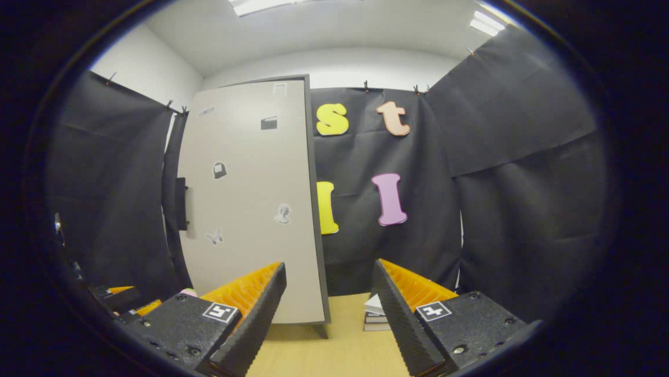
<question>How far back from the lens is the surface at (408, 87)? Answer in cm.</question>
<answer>Approximately 100.5cm</answer>
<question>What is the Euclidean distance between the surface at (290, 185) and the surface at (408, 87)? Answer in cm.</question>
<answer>Approximately 111.6cm</answer>
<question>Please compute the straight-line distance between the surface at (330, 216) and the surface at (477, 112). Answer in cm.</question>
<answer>Approximately 89.0cm</answer>
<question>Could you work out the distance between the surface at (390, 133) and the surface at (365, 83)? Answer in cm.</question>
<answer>Approximately 46.7cm</answer>
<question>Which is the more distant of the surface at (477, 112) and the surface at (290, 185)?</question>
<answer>The surface at (477, 112)</answer>
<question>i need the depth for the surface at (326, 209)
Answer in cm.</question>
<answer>Approximately 84.9cm</answer>
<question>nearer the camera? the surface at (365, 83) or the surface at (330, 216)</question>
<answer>The surface at (330, 216)</answer>
